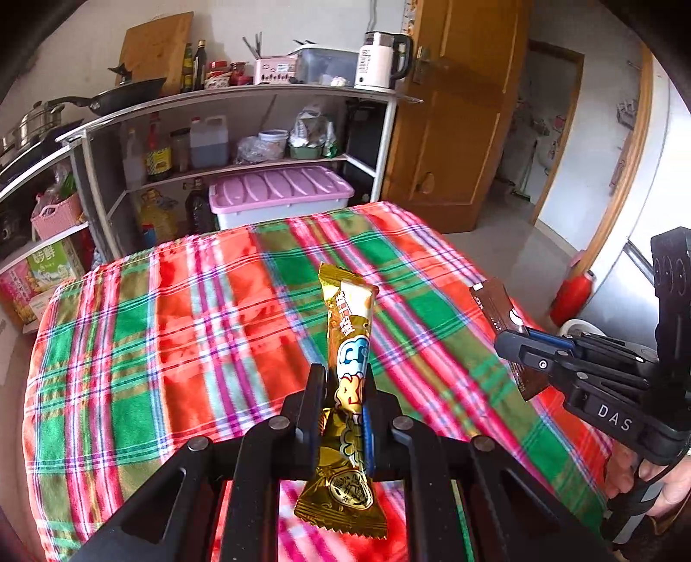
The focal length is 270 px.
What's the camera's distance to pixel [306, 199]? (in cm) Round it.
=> 89
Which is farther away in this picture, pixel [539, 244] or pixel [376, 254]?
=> pixel [539, 244]
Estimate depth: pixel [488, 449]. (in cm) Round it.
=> 6
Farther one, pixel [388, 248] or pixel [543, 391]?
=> pixel [388, 248]
